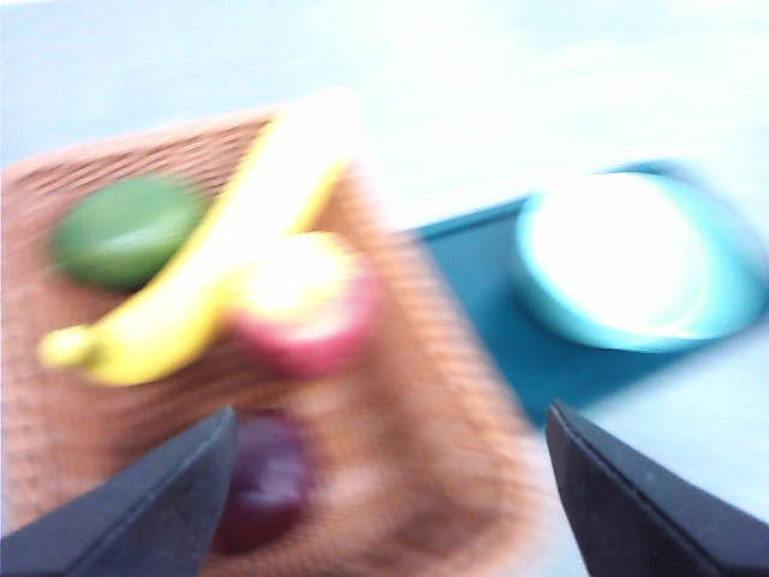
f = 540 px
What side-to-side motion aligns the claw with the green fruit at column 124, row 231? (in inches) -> 5.6 inches to the left
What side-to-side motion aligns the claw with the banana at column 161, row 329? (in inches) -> 4.4 inches to the left
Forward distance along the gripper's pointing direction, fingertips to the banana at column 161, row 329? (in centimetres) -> Approximately 13.1 centimetres
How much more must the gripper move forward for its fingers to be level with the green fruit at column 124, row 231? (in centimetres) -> Approximately 17.6 centimetres
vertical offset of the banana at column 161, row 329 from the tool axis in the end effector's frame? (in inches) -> 1.5 inches down
